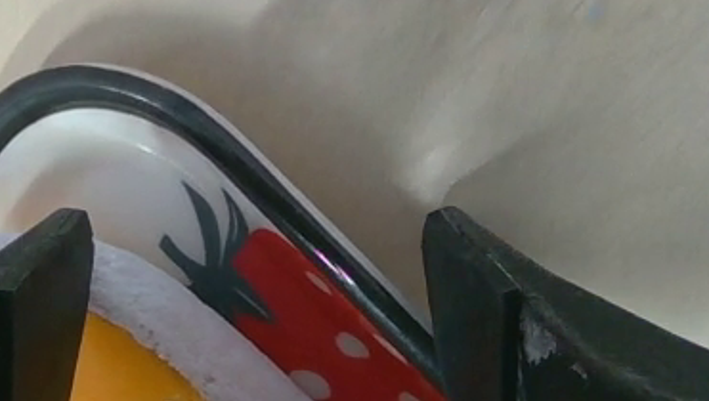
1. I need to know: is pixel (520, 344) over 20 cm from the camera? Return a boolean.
false
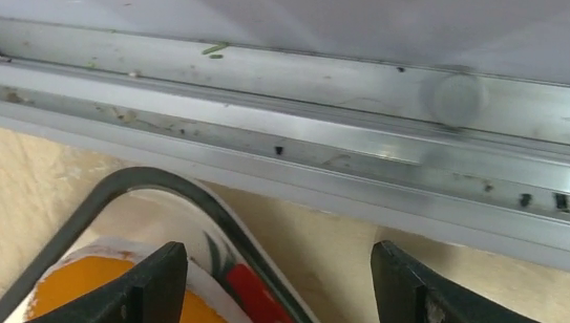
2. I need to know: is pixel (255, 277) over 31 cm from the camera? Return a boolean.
false
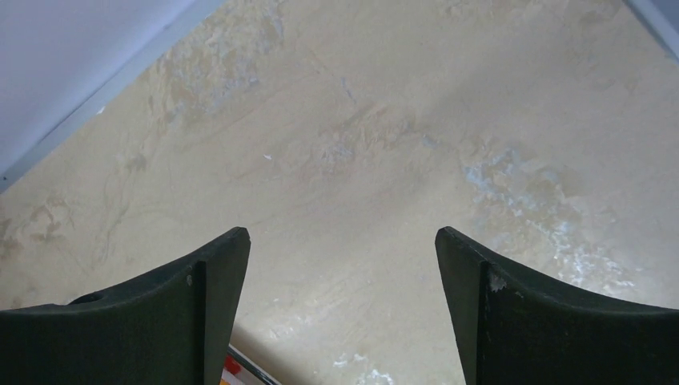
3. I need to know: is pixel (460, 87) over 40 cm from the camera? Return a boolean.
false
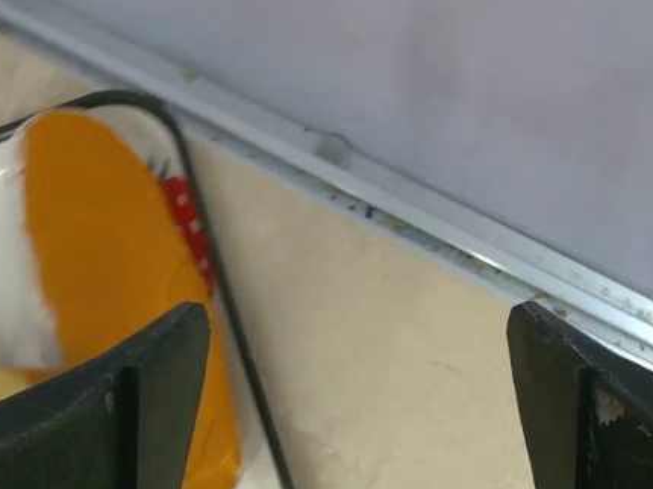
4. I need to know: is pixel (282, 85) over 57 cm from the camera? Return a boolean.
false
